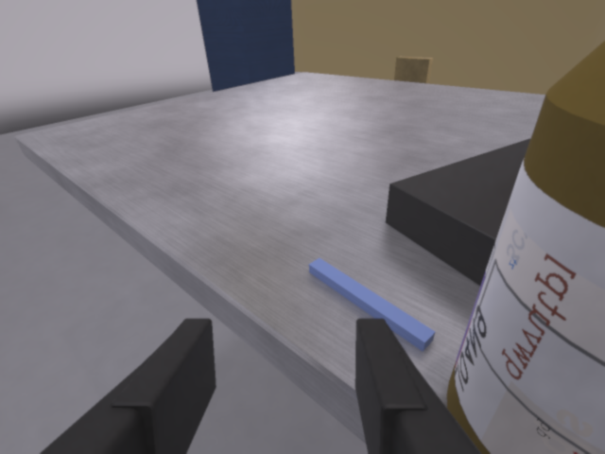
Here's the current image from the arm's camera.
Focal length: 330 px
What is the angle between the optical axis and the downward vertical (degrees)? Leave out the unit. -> 57
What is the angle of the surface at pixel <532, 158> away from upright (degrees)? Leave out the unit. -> 1
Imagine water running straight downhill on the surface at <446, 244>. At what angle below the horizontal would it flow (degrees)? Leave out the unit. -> 90
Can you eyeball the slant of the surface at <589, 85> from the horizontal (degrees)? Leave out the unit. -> 56
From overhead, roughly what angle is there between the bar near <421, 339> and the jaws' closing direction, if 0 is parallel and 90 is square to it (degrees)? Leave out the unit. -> 47
